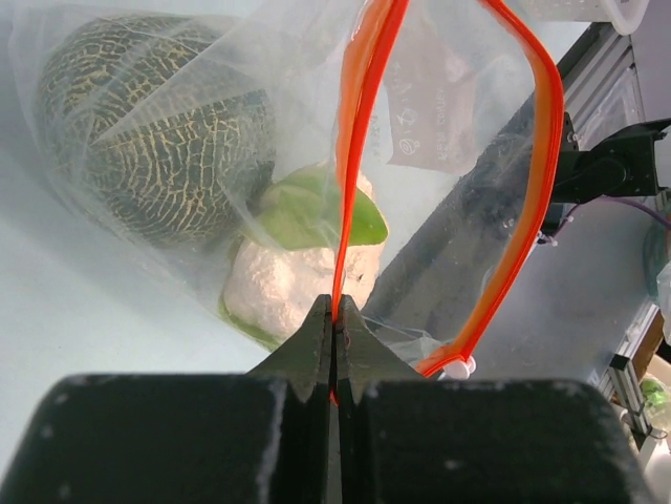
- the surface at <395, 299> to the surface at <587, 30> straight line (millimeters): 504
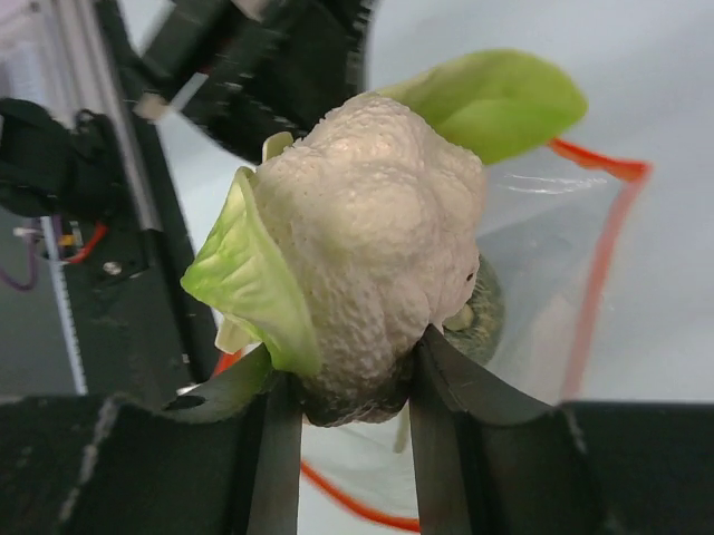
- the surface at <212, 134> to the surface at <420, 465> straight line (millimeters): 138
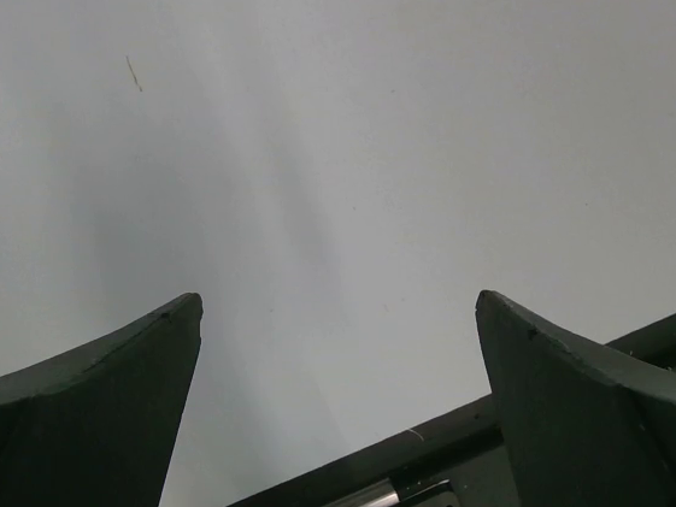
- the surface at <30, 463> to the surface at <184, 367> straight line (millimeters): 65
